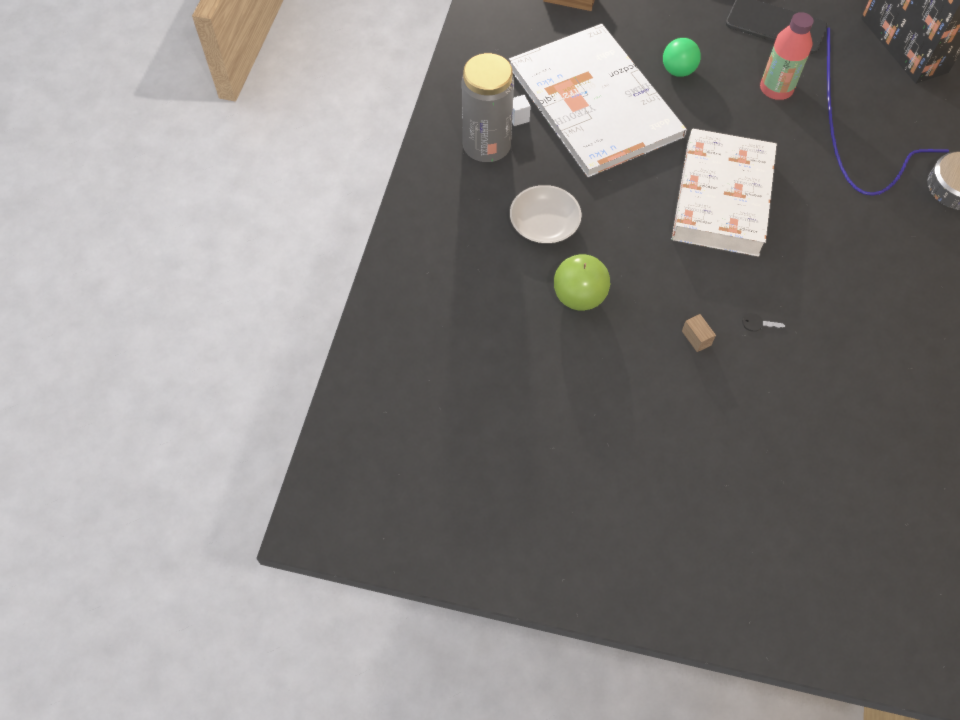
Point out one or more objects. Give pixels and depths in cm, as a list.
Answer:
- book (596, 99): 145.0 cm

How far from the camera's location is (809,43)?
1393 mm

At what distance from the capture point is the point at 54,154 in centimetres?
234.6

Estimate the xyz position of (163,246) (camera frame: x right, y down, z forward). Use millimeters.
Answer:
(-731, -262, 2219)

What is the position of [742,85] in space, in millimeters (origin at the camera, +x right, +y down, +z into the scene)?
(407, -426, 1489)

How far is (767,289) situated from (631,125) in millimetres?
324

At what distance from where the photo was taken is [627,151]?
1.403m

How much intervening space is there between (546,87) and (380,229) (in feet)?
1.148

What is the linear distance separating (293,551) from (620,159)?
726 millimetres

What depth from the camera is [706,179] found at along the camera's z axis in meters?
1.358

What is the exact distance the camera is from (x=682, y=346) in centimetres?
126.9

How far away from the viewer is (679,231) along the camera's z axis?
1333 mm

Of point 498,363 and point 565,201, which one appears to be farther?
point 565,201

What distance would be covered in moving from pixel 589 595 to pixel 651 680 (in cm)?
75.1

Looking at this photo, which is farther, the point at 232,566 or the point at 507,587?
the point at 232,566

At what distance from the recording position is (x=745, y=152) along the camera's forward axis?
1.382 meters

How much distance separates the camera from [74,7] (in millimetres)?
2587

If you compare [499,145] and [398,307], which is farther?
[499,145]
